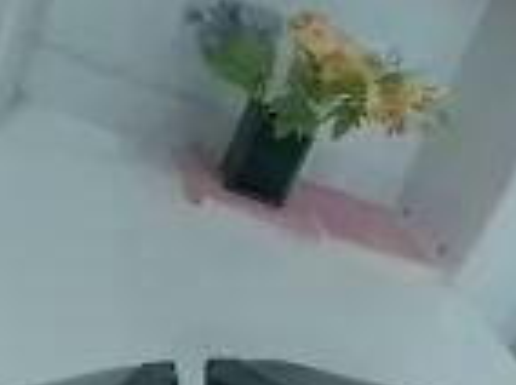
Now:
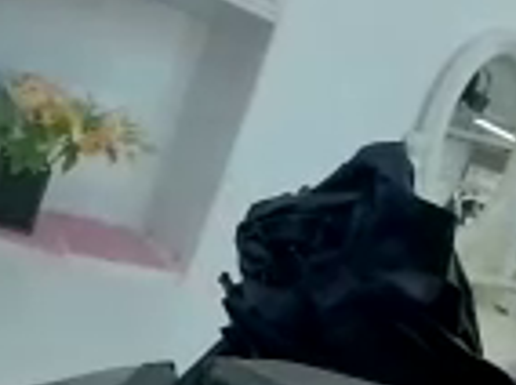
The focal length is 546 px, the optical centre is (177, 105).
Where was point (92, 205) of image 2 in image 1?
[342, 178]
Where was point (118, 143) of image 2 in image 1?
[411, 109]
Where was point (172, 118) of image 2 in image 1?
[451, 81]
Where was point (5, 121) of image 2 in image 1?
[260, 70]
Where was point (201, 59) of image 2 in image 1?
[488, 14]
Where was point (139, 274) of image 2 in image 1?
[399, 267]
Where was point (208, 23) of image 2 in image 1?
out of view
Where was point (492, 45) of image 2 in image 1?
out of view
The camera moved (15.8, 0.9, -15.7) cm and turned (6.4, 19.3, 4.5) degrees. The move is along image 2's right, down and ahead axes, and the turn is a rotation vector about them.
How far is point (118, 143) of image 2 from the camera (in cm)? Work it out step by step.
In image 1: (411, 109)
Lens distortion: too large to triangulate
Depth by eye ~ 84.3 cm
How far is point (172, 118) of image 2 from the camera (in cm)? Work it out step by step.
In image 1: (451, 81)
Lens distortion: too large to triangulate
Depth by eye ~ 114.7 cm
